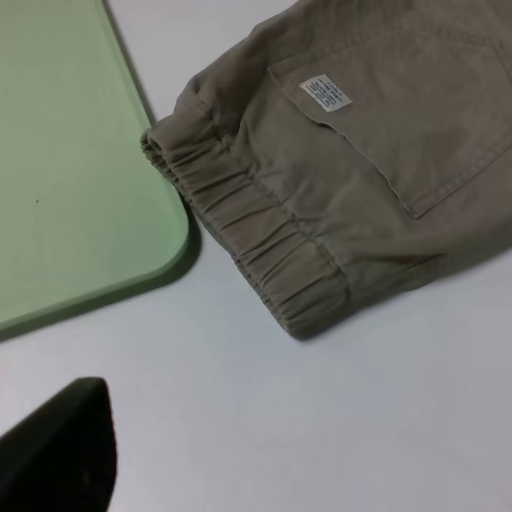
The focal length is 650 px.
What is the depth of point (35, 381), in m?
0.361
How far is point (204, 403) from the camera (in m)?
0.355
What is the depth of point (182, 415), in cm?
35.2
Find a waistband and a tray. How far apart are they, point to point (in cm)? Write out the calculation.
Waistband: pixel (246, 229), depth ≈ 38.3 cm
Tray: pixel (44, 160), depth ≈ 43.8 cm
Difference across the image ≈ 14.8 cm
Depth difference = 43.8 - 38.3 = 5.5 cm
Distance = √(difference across the image² + depth difference²) = √(14.8² + 5.5²) = 15.8 cm
